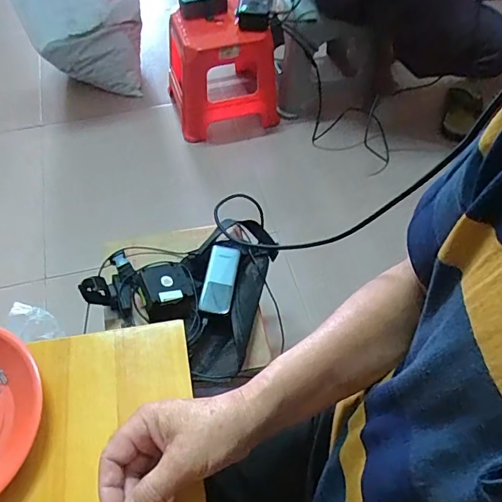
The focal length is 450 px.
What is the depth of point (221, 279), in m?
0.771
